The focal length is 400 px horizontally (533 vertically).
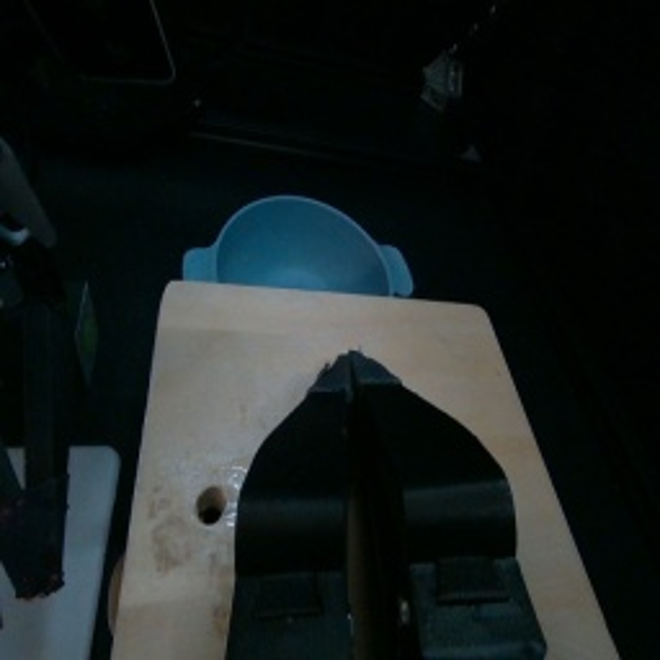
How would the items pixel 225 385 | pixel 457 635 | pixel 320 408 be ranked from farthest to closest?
pixel 225 385 > pixel 320 408 > pixel 457 635

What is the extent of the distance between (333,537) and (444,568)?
20 mm

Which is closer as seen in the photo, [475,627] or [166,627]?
[475,627]

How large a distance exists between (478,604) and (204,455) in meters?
0.092

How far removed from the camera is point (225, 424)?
0.139 m

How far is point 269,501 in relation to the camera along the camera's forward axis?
7.3 cm

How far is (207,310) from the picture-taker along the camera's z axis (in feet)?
0.534

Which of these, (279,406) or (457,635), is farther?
(279,406)

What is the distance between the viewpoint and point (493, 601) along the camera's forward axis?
0.068 m

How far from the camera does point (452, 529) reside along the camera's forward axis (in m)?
0.071

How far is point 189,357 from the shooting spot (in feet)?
0.491

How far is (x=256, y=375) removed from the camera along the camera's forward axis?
15.2 cm

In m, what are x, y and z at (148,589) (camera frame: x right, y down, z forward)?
(-0.049, 0.053, 0.109)

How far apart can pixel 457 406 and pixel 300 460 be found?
0.332 feet

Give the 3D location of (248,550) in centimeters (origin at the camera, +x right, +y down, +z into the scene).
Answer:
(-1.4, 2.9, 7.1)

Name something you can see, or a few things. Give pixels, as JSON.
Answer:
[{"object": "blue-grey bowl", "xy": [300, 251]}]

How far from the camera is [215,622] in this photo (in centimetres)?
10.8
